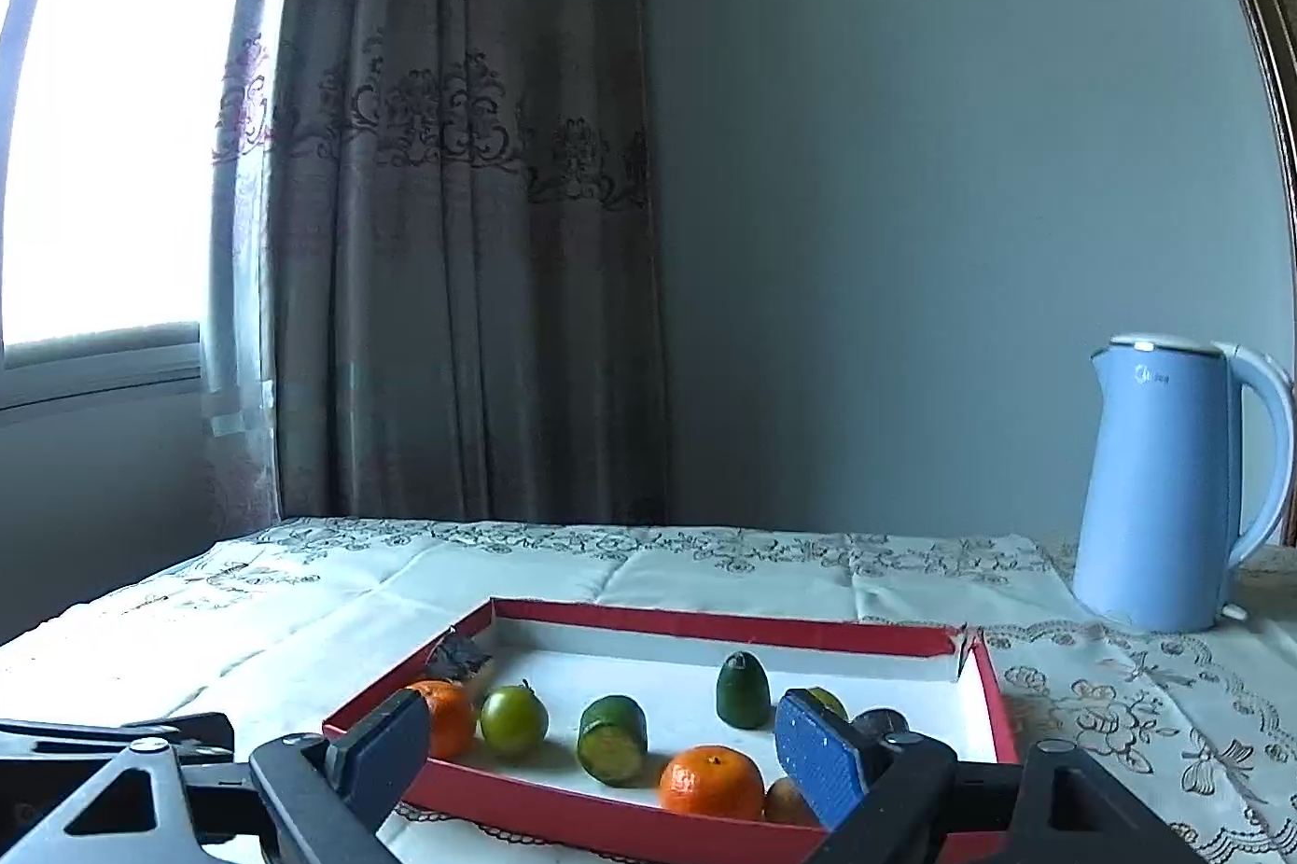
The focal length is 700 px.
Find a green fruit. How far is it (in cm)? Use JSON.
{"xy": [612, 727], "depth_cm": 31.2}
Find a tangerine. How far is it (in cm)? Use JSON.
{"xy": [716, 782], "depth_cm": 26.5}
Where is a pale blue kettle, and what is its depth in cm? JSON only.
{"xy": [1162, 546], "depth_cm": 41.6}
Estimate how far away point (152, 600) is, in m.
0.563
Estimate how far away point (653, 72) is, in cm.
128.9
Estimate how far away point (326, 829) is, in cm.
6.9
